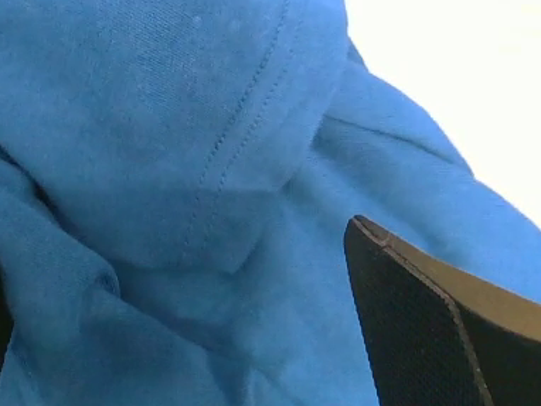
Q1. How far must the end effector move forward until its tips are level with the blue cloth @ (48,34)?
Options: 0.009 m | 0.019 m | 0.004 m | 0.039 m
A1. 0.019 m

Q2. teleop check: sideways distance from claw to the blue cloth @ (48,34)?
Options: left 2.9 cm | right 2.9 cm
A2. left 2.9 cm

